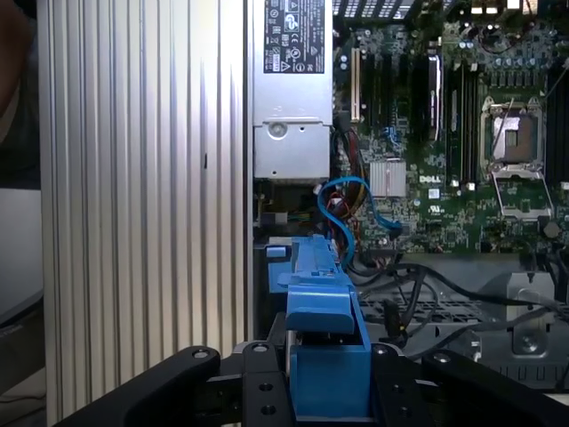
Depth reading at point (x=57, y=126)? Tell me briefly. 0.453 m.
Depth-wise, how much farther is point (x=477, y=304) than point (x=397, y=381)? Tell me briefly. Approximately 0.325 m.
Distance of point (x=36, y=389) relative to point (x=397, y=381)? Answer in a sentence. That's roughly 0.739 m.
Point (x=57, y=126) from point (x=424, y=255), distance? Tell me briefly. Close to 0.503 m.
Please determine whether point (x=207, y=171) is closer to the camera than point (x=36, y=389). yes
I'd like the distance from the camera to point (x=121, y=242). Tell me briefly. Approximately 0.454 m.
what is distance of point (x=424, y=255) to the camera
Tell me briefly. Depth: 0.450 m.
